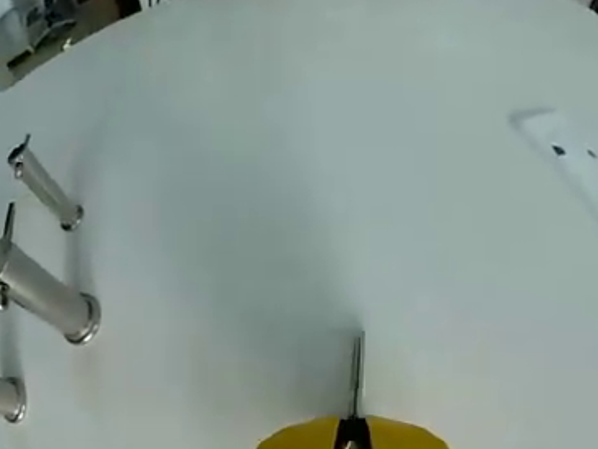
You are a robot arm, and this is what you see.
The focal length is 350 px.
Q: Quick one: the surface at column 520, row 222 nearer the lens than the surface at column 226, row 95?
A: Yes.
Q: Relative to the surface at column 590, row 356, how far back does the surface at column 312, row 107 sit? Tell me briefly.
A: Depth difference is 105mm.
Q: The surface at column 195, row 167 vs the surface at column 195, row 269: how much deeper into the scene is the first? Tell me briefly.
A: About 37mm further away.
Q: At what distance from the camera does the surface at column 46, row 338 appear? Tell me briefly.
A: Depth: 142mm.
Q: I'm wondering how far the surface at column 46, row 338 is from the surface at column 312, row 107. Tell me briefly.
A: I get 208mm.
